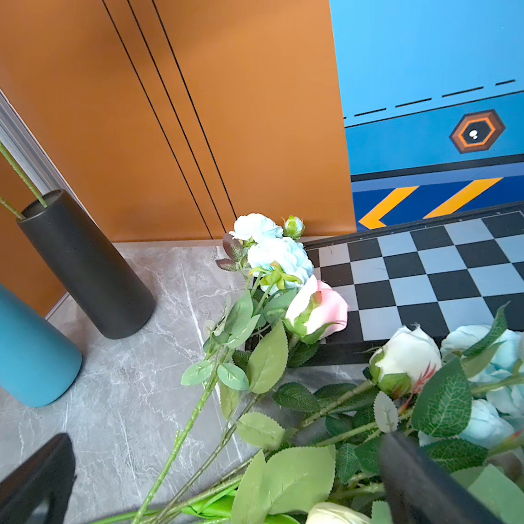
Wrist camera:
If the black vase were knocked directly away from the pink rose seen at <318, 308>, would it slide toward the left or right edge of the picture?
left

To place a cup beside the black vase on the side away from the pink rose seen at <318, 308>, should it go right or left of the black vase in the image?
left

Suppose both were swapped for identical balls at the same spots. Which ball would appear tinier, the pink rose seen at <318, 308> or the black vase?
the black vase

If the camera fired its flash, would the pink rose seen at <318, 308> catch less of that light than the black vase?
no

